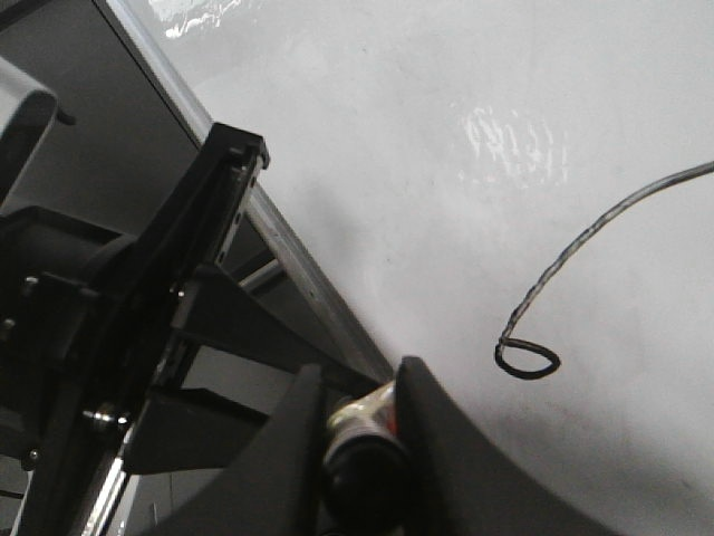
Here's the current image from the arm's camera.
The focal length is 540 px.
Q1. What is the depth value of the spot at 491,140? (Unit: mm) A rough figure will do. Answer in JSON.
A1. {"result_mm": 220}

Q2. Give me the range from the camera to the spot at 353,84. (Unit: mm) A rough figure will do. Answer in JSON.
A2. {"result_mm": 281}

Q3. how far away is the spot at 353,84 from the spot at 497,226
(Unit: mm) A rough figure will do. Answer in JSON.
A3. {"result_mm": 115}

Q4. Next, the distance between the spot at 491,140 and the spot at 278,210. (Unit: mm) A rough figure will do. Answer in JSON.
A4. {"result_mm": 150}

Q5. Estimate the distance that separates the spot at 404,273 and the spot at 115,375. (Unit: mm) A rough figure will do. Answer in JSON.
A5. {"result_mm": 137}

